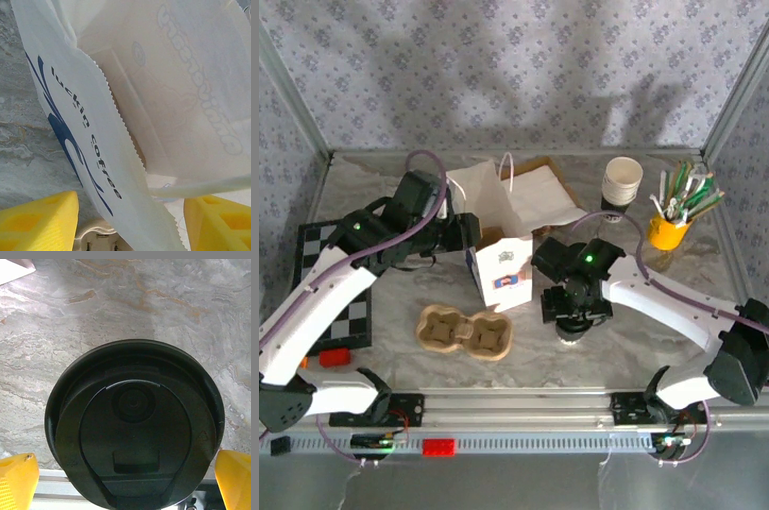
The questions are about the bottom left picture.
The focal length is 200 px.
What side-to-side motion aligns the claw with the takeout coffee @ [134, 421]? 3 mm right
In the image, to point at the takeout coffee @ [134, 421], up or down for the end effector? up
